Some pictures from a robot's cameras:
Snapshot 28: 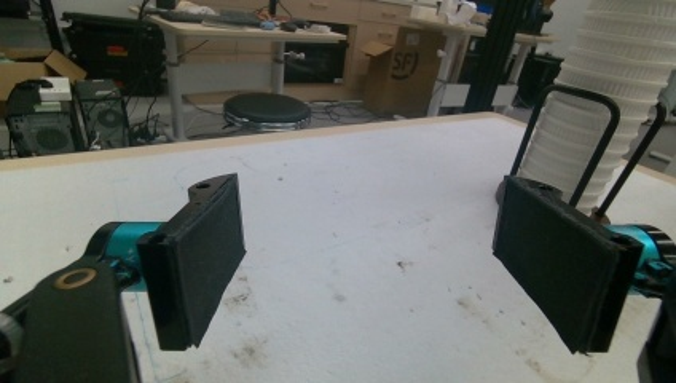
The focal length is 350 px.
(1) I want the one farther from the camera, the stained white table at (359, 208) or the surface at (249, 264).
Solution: the stained white table at (359, 208)
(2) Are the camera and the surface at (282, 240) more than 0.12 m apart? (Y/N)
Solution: Y
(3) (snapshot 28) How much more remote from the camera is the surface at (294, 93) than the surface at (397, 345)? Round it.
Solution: about 2.52 m
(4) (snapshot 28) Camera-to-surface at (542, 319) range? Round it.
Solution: about 0.23 m
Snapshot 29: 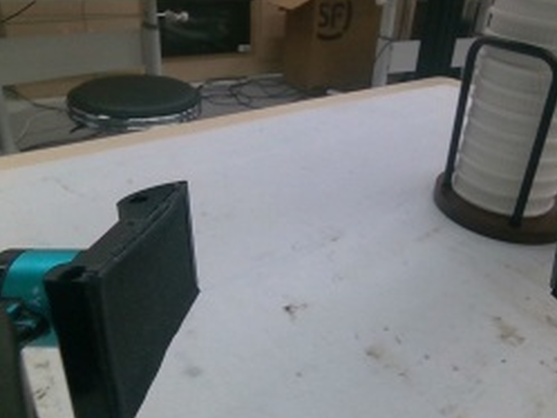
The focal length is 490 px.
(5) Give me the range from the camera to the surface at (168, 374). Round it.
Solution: about 0.22 m
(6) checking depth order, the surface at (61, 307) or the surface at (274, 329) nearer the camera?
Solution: the surface at (61, 307)
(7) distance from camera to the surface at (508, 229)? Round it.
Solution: about 0.32 m
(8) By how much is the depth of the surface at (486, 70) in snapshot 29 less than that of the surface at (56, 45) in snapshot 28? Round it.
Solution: 1.87 m
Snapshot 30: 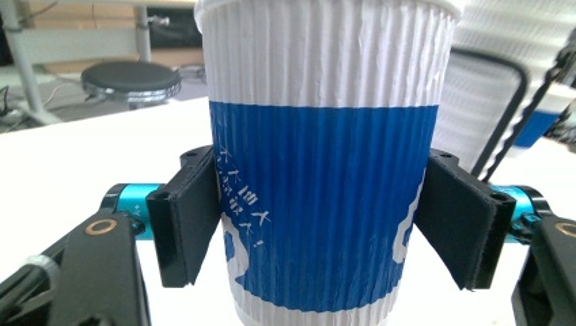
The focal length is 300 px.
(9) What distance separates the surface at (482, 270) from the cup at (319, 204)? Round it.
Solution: about 0.04 m
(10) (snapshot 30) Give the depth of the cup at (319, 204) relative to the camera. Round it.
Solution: about 0.07 m
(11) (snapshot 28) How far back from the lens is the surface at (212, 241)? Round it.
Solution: about 0.08 m
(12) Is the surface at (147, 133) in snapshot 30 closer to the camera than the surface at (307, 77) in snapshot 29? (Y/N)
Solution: Y
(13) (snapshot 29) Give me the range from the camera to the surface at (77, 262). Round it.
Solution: about 0.07 m
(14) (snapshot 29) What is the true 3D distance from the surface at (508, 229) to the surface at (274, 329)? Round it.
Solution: about 0.18 m
